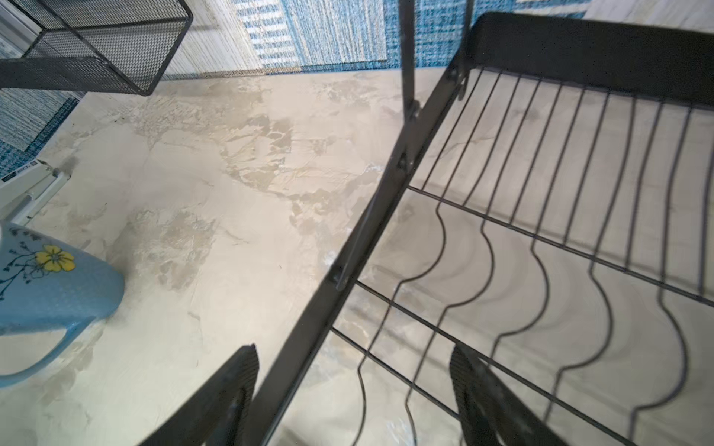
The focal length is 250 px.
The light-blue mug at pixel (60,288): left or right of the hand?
left
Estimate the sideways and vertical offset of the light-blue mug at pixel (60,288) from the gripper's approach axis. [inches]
10.1 to the left; 2.3 down
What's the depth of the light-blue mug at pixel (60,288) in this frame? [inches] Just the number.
8.6
